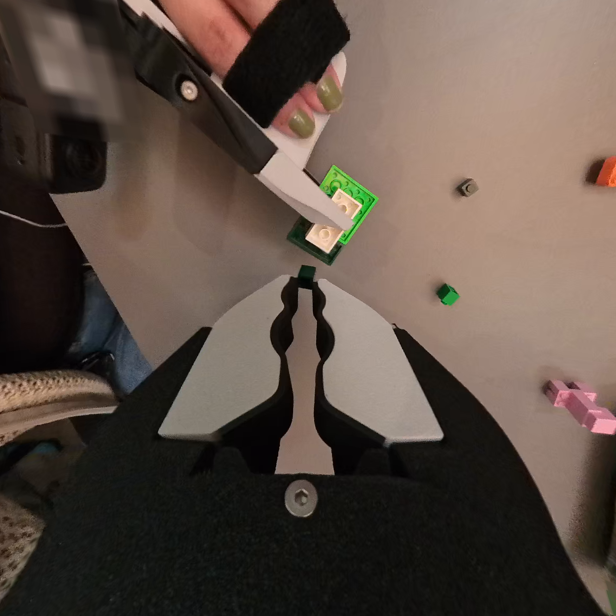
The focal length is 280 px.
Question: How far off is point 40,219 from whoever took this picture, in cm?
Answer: 26.5 centimeters.

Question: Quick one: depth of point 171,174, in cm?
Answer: 22.1 centimeters.

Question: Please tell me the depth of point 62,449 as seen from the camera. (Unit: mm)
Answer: 1677 millimeters.

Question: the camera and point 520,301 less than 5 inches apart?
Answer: No.

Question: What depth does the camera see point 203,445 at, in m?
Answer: 0.062 meters.

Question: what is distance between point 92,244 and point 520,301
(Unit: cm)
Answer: 36.9 centimeters.

